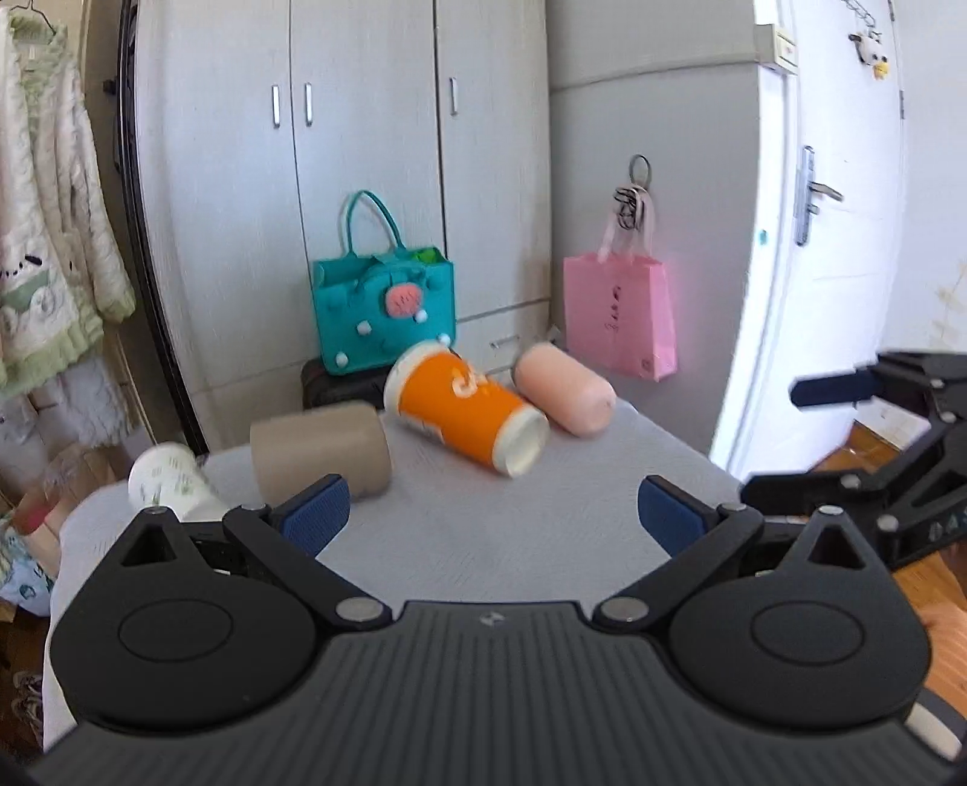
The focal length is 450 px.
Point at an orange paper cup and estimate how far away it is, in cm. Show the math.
Pixel: (434, 389)
Endpoints: (395, 366), (539, 453)
Size in pixels = sqrt((539 - 395)^2 + (453 - 366)^2) = 168 px
Actual size ≈ 15.3 cm
Distance from the camera = focal length * actual size / size in pixels = 450 * 15.3 / 168 = 41.0 cm
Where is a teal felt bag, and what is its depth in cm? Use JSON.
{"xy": [381, 304], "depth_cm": 85.9}
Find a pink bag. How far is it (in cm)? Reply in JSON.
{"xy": [619, 320], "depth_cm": 101.6}
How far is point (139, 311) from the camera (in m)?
0.850
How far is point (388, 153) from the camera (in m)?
0.935
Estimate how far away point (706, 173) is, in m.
0.770
